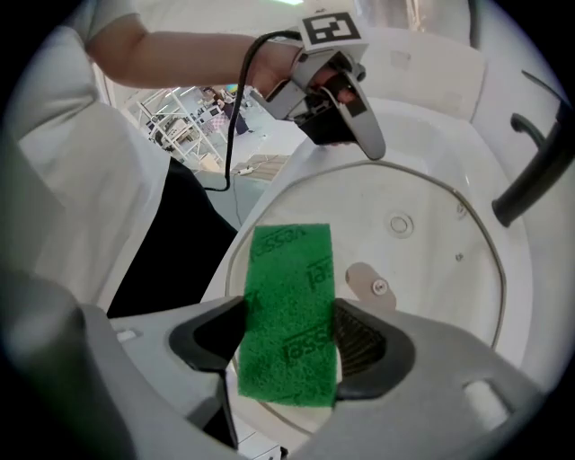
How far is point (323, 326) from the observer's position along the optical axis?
0.250 ft

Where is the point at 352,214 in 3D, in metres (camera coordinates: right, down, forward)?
(0.130, -0.031, 0.261)

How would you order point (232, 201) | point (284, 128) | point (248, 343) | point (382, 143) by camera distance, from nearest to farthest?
point (248, 343) → point (382, 143) → point (232, 201) → point (284, 128)

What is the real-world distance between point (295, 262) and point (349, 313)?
0.161 feet

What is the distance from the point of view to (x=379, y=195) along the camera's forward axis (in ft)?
0.89

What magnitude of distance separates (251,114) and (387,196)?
4794mm

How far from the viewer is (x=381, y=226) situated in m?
0.25

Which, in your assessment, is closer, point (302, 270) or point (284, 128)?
point (302, 270)

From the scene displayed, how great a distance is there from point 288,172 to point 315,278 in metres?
0.16

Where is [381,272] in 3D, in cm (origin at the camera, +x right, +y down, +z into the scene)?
(16.2, 7.5, 20.5)

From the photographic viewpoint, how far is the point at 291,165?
199 millimetres

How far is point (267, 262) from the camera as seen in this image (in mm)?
99

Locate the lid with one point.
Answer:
(431, 252)

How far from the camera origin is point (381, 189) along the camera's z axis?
275mm

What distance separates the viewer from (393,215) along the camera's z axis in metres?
0.24

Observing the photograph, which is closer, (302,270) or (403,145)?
(302,270)

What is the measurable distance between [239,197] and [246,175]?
399mm

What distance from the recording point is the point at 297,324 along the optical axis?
0.08 m
